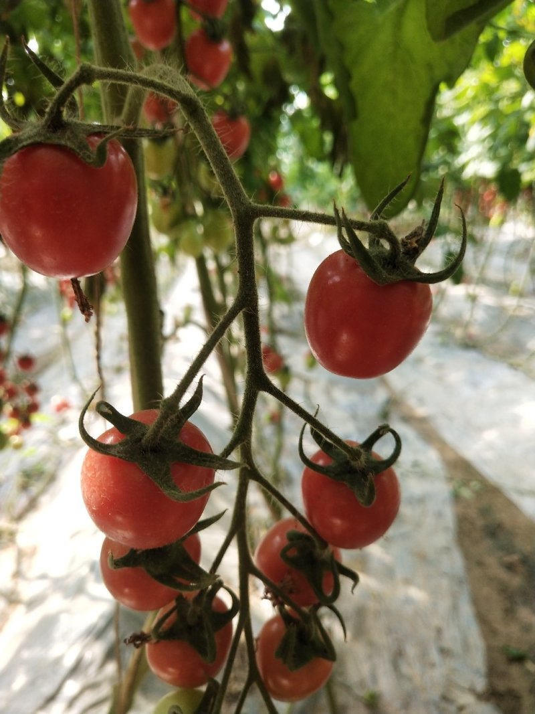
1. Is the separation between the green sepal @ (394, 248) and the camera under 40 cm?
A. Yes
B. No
A
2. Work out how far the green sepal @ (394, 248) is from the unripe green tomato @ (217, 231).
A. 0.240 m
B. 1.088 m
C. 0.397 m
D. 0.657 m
A
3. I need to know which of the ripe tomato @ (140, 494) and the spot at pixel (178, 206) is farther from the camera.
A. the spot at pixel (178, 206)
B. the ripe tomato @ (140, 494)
A
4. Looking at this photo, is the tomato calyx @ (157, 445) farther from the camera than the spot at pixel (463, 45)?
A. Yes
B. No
B
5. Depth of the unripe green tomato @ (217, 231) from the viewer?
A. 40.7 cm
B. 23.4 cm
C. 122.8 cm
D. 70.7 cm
A
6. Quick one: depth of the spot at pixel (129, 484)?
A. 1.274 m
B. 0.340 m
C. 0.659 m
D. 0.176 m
D
